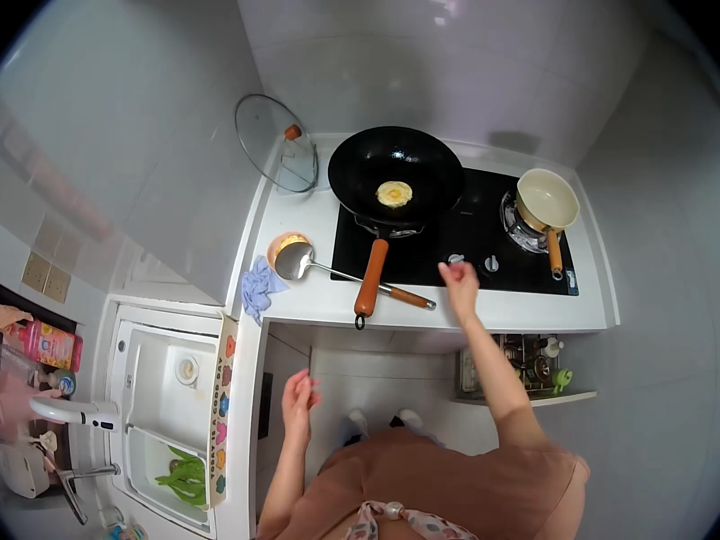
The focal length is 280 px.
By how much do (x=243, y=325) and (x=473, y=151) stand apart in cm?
82.5

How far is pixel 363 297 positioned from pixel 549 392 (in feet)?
2.584

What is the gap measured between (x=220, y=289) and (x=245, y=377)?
22.2 cm

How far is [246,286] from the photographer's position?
0.636 metres

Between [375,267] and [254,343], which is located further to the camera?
[254,343]

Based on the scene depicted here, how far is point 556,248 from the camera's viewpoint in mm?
533

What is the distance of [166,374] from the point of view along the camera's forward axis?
29.68 inches

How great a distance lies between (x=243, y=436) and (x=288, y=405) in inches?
8.74

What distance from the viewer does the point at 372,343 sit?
1248mm

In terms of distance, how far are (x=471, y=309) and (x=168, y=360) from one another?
96.0cm

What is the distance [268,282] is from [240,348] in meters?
0.174

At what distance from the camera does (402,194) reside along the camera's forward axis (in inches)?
26.98

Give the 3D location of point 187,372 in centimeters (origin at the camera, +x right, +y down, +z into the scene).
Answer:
(-60.8, 34.8, 78.8)

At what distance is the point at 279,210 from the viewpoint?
0.763 metres

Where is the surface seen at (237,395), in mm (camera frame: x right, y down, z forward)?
(-285, 287, 550)

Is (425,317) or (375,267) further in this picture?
(425,317)

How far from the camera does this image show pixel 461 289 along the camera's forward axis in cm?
51.3

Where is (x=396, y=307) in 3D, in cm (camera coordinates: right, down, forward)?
(8.3, 8.3, 61.7)

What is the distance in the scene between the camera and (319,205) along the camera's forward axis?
0.756 m

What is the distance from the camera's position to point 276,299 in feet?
2.133
